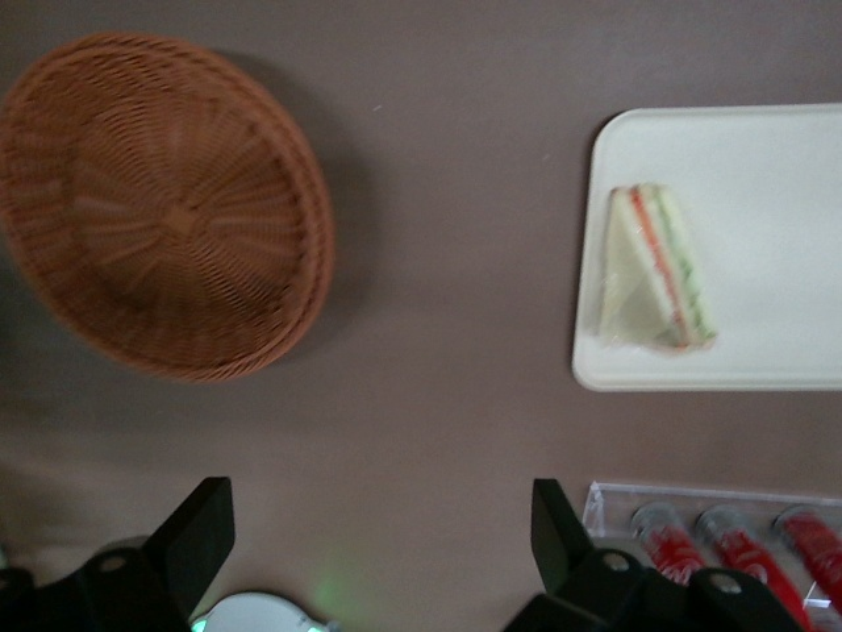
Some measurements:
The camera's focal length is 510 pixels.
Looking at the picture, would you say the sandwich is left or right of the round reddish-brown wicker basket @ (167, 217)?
right
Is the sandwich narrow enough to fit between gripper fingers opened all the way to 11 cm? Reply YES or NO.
YES
